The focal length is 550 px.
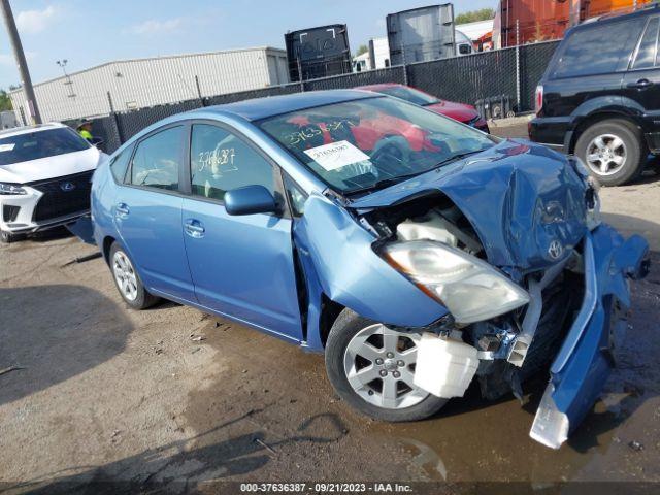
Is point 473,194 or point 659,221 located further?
point 659,221

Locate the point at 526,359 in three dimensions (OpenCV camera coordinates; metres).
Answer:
(0.95, 0.54, 2.68)

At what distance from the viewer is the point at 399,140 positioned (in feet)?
11.8

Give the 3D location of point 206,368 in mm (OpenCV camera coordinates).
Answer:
(-870, 856, 3906)

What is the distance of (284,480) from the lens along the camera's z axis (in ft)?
8.87

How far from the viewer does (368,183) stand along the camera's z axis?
123 inches

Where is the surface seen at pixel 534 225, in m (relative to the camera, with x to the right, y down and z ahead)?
(0.97, -0.11, 2.63)

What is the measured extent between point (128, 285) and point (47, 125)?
6.58 m

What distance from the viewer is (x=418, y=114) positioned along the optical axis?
4105 millimetres

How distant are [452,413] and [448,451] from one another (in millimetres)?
292

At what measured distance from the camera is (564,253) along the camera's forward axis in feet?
8.92

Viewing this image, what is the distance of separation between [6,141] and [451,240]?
8937 mm

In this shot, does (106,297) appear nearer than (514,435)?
No

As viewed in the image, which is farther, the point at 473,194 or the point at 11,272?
the point at 11,272

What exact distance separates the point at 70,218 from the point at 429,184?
727 centimetres

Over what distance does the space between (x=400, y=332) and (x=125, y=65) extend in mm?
37373

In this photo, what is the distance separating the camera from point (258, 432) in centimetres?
310

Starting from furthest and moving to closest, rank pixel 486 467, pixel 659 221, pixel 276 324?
pixel 659 221
pixel 276 324
pixel 486 467

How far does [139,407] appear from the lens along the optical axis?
3557 millimetres

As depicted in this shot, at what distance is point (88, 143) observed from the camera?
970cm

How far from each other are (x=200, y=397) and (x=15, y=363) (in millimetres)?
1945

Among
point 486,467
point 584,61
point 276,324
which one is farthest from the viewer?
point 584,61

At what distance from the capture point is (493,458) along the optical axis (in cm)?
262
